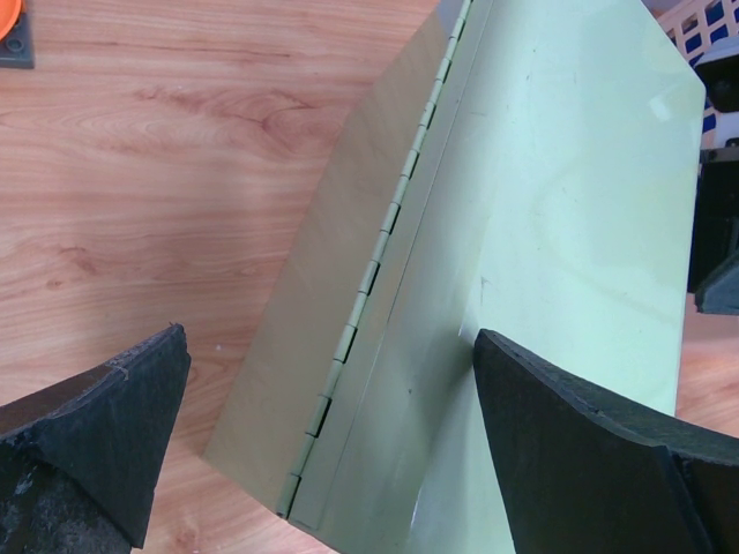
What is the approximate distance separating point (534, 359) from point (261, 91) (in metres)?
0.317

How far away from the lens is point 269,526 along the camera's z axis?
11.89 inches

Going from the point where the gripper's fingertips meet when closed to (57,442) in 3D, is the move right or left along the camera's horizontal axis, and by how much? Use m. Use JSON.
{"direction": "left", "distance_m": 0.037}

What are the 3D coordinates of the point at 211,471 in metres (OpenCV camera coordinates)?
(-0.096, 0.118, 0.295)

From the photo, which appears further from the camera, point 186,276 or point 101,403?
point 186,276

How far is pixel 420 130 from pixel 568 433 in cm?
13.0

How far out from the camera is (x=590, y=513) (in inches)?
3.37

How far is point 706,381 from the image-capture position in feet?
1.691

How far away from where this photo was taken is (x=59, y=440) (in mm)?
75

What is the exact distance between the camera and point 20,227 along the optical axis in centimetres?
27.6

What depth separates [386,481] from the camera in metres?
0.131

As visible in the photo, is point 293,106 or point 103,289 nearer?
point 103,289

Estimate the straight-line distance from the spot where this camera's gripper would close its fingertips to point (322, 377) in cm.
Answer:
1.9

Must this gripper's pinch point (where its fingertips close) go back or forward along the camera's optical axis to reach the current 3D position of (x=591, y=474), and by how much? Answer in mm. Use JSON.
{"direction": "back", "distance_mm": 64}

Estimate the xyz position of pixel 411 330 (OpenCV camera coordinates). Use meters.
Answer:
(0.012, 0.016, 0.149)

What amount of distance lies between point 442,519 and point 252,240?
245 mm

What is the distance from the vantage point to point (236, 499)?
29.7 centimetres

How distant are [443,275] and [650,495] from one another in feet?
0.304

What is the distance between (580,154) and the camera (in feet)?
0.671

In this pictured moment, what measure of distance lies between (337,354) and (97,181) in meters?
0.230

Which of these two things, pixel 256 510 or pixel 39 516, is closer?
pixel 39 516

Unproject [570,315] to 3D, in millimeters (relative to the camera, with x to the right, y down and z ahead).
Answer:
(73, 14, 186)

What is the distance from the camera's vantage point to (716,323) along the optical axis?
49.6 centimetres

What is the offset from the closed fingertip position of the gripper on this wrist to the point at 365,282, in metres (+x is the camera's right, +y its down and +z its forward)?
(0.010, -0.017, 0.019)

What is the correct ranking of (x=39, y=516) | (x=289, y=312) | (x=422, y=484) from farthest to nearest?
(x=289, y=312) > (x=422, y=484) > (x=39, y=516)

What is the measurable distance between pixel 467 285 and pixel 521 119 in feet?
0.231

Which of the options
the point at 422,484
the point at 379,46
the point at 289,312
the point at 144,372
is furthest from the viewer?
the point at 379,46
